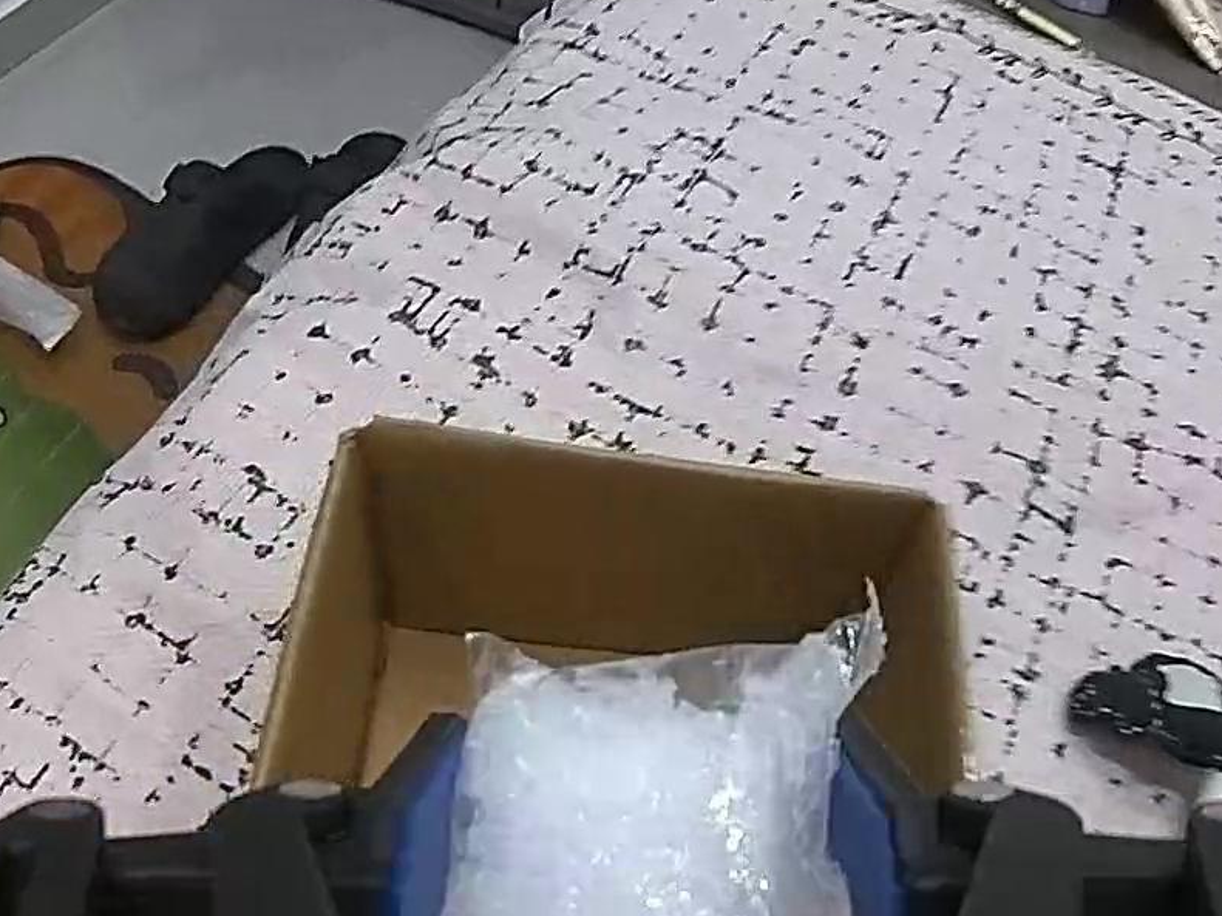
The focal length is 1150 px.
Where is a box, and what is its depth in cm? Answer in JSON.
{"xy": [444, 532], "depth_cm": 30.7}
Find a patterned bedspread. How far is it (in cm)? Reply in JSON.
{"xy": [770, 204], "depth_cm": 49.5}
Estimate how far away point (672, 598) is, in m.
0.32
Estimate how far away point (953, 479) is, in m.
0.41
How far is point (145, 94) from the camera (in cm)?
123.5
